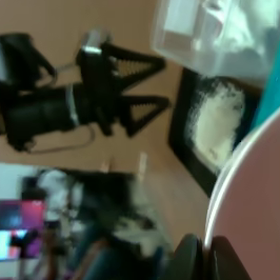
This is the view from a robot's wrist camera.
Query: Estimate the camera's range to the point at (x=34, y=1).
Result: 31.1 inches.
Query: What's the 3D distance the point at (x=48, y=224) to the point at (x=222, y=95)?
Result: 98.5 inches.
Query: Between the point at (x=48, y=224) and the point at (x=188, y=201), which is at greater depth?
Result: The point at (x=48, y=224).
Query: Find the depth of the point at (x=205, y=129).
Result: 25.1 inches.
Query: How far is the point at (x=166, y=117) from me, looking through this camera?
Result: 33.4 inches.
Query: camera to the point at (x=222, y=95) distance pls
Result: 23.3 inches.
Query: At what distance from the camera does the point at (x=175, y=120) appear?
Result: 31.1 inches.
Query: Can you measure the point at (x=166, y=117) to the point at (x=175, y=120)?
Result: 2.4 inches.
